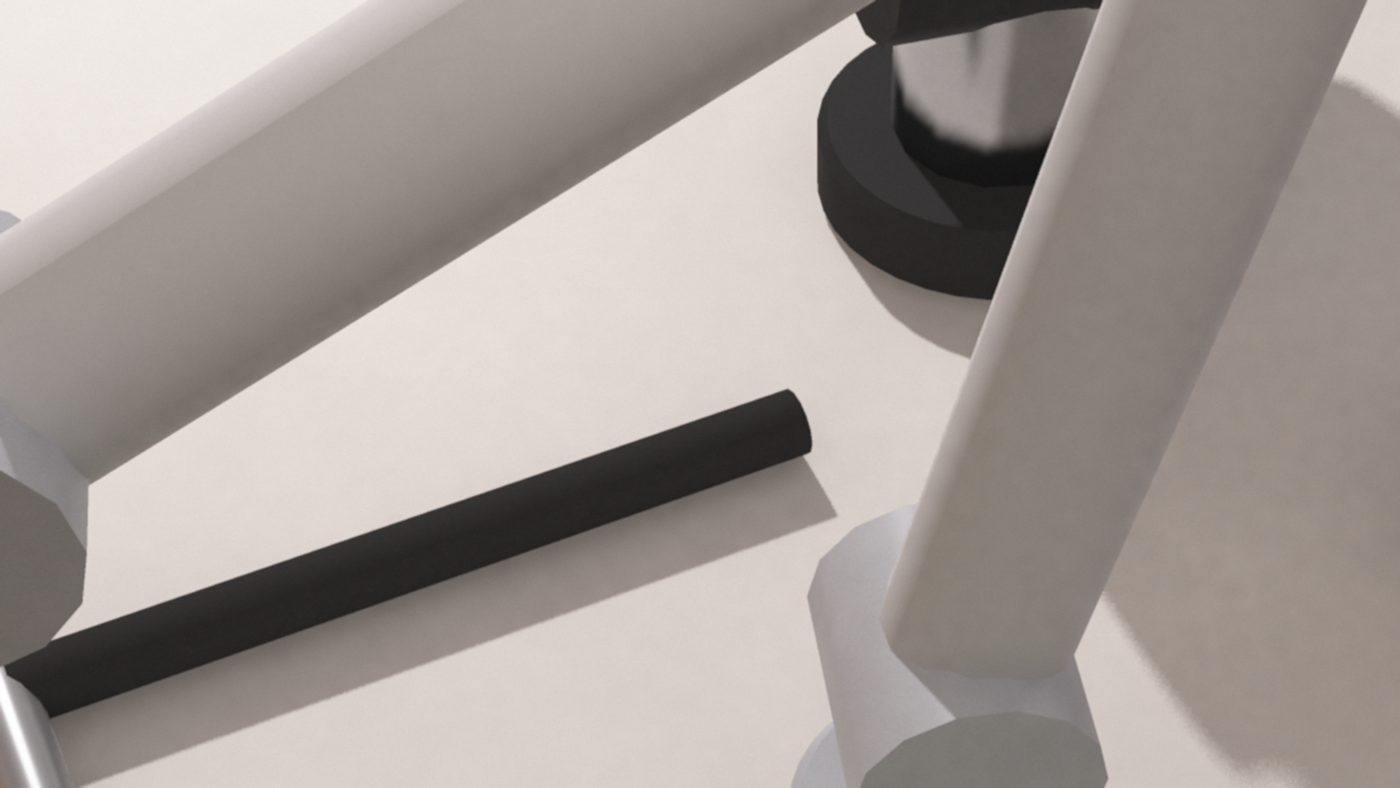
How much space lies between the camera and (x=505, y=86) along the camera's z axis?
0.585 meters

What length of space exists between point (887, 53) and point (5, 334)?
58.9cm

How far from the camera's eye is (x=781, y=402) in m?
1.012

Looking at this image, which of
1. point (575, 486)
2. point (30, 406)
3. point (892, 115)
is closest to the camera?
point (30, 406)

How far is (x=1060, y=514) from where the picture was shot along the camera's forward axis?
29.38 inches

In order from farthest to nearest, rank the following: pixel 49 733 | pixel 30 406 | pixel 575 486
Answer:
pixel 575 486, pixel 49 733, pixel 30 406

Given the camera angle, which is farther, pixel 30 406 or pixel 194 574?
pixel 194 574

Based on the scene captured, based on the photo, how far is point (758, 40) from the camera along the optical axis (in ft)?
1.938

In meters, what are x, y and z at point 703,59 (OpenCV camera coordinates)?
(0.001, -0.069, 0.588)

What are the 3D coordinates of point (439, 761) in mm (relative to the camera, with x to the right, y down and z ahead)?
(-86, 121, 936)

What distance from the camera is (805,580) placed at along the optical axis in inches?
38.85

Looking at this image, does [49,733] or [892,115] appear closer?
[49,733]

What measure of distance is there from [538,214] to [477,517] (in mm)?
186

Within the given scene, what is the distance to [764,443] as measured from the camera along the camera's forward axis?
1.006 metres

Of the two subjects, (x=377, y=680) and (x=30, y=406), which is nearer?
(x=30, y=406)

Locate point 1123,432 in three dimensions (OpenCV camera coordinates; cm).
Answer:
(10.8, 1.0, 72.5)

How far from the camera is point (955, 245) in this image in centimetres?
106.1

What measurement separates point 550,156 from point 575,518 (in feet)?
1.325

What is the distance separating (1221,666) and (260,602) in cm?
32.4

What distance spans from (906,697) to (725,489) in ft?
0.769

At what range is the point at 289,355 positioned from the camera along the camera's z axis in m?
0.619

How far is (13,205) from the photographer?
3.728 feet

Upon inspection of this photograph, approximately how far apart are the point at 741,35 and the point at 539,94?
0.043 m
